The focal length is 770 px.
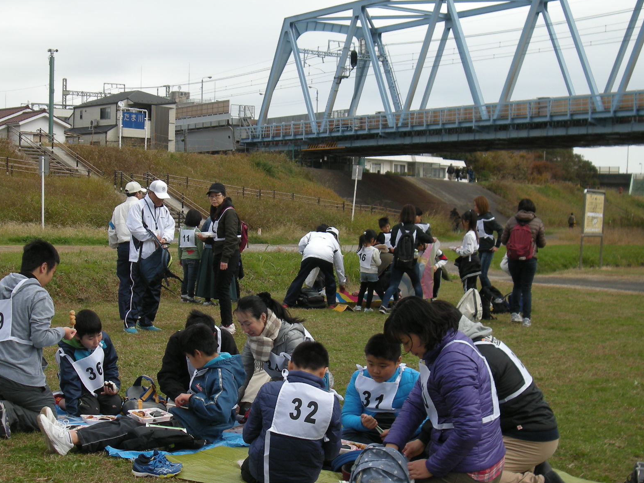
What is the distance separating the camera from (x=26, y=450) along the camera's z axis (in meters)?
5.16

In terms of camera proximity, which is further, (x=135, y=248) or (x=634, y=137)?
(x=634, y=137)

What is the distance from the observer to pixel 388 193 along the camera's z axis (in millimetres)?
60955

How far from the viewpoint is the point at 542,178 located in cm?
7824

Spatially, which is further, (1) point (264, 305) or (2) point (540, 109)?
(2) point (540, 109)

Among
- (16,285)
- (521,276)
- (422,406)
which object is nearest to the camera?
(422,406)

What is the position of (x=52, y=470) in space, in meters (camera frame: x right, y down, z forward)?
(-1.74, 1.48, 4.77)

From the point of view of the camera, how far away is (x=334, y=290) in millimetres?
14671

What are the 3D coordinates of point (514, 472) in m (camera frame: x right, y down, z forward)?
(1.20, 1.44, 4.88)

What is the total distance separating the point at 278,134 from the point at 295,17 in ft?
29.7

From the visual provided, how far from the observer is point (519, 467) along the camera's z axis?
4889 mm

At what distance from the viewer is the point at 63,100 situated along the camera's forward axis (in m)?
74.7

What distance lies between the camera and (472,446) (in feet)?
13.5

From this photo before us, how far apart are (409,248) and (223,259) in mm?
4384

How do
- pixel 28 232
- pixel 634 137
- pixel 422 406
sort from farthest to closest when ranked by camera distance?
pixel 634 137 → pixel 28 232 → pixel 422 406

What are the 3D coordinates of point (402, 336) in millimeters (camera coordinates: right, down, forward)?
(439, 526, 4304)

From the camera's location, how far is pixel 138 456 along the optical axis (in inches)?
197

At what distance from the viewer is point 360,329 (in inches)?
471

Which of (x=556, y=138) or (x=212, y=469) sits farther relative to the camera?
(x=556, y=138)

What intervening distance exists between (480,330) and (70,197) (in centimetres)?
3076

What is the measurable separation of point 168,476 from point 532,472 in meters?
2.32

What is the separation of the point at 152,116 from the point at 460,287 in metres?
48.6

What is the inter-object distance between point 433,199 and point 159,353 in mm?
53472
